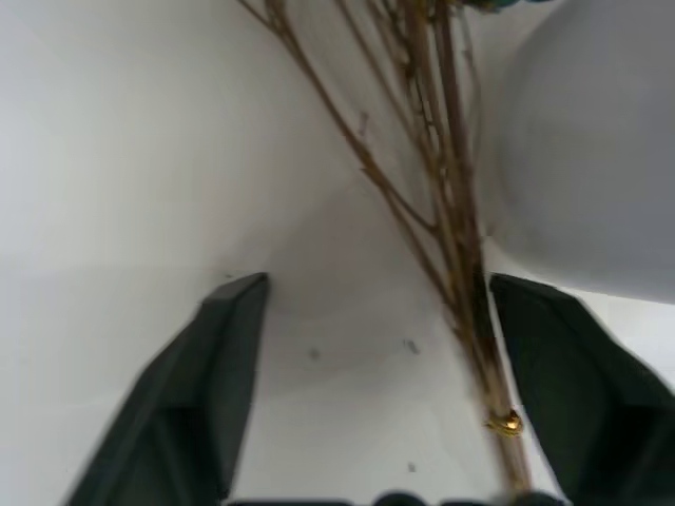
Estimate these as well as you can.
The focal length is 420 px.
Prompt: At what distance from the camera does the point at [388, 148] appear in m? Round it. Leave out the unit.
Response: 0.10

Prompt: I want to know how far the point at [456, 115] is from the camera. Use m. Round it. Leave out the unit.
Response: 0.10

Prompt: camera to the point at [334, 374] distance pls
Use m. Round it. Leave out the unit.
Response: 0.11

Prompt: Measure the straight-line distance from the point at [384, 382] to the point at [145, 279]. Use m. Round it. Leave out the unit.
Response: 0.07

